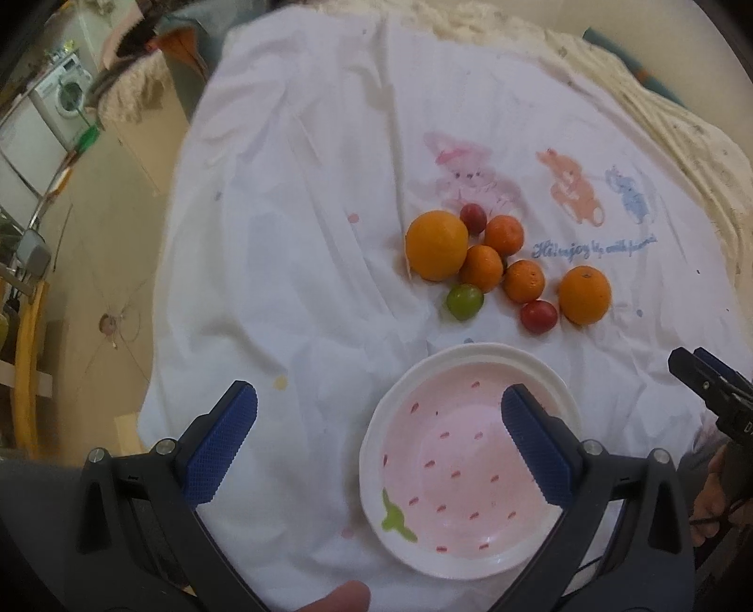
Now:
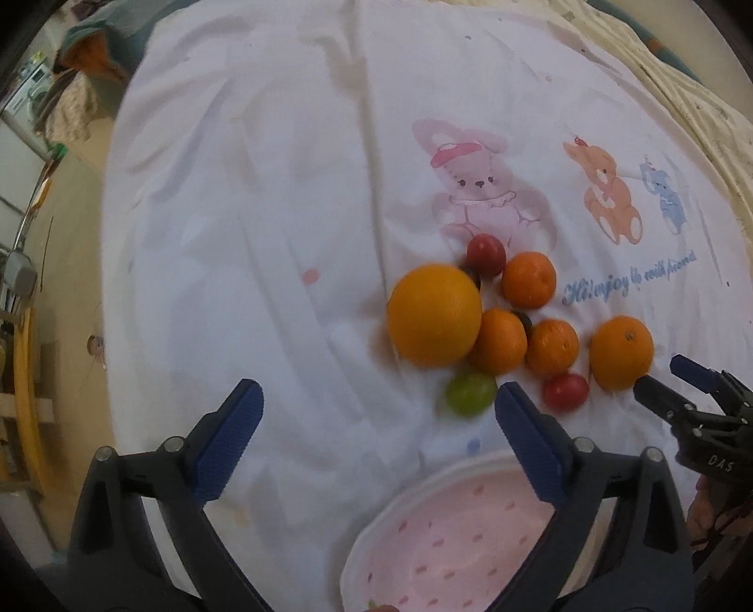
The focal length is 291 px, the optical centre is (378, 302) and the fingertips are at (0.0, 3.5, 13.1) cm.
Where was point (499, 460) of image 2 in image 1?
[488, 350]
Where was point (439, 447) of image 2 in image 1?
[442, 340]
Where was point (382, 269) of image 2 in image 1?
[401, 221]
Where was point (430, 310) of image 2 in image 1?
[434, 234]
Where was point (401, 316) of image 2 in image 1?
[415, 239]
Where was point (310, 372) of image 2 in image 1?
[351, 277]
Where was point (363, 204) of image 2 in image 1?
[389, 180]
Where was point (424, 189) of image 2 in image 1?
[431, 176]
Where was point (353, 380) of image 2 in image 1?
[380, 286]
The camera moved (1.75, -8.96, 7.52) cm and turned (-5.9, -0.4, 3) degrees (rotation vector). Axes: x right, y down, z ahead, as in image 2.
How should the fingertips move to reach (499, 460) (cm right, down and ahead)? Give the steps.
In image 1: (488, 350)
Lens distortion: too large to triangulate
Depth by eye ≈ 16.0 cm
Right of the camera ≈ 8.0 cm
Down from the camera ≈ 10.5 cm
From the fingertips = (right, down, depth) - fingertips = (8.0, 10.5, 16.0) - (0.0, 3.5, 13.1) = (8.0, 7.0, 2.9) cm
Would closing now pinch that exact spot? no
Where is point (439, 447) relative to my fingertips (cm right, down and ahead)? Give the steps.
In image 1: (442, 340)
Lens distortion: too large to triangulate
Depth by eye ≈ 17.0 cm
Right of the camera ≈ 4.0 cm
Down from the camera ≈ 9.5 cm
From the fingertips = (right, down, depth) - fingertips = (4.0, 9.5, 17.0) - (0.0, 3.5, 13.1) = (4.0, 6.0, 3.9) cm
Would closing now pinch that exact spot? no
